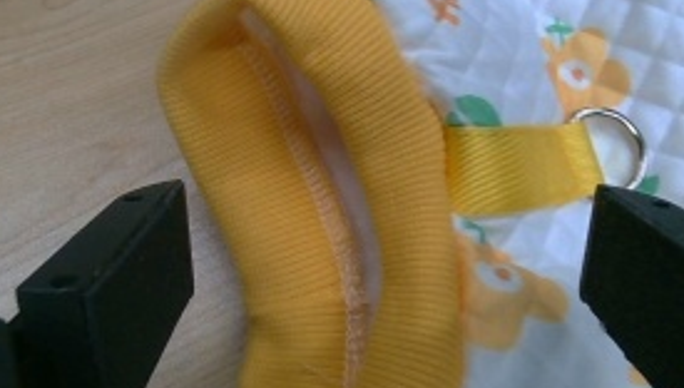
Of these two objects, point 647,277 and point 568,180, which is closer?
point 647,277

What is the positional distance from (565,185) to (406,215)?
0.05m

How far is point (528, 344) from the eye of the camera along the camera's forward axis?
102mm

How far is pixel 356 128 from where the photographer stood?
0.11m

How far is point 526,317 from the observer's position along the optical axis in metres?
0.10

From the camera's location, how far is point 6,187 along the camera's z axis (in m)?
0.14

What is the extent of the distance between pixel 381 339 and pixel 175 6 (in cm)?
11.9

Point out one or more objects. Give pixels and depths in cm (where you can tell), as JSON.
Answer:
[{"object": "metal ring", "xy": [610, 140]}, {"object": "yellow ribbed collar", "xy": [356, 222], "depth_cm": 12.0}]

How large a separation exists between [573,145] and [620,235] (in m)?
0.06

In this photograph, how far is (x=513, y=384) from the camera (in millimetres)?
98

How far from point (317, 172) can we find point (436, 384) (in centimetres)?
5.1

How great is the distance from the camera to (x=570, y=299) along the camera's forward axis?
4.16 inches

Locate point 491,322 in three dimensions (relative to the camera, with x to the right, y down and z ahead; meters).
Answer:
(0.028, 0.024, 0.102)

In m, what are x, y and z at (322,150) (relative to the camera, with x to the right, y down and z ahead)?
(-0.004, -0.010, 0.121)

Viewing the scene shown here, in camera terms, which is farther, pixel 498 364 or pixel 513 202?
pixel 513 202

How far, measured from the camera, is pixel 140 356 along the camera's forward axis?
0.250ft

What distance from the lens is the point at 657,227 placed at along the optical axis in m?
0.08

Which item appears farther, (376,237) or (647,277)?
(376,237)
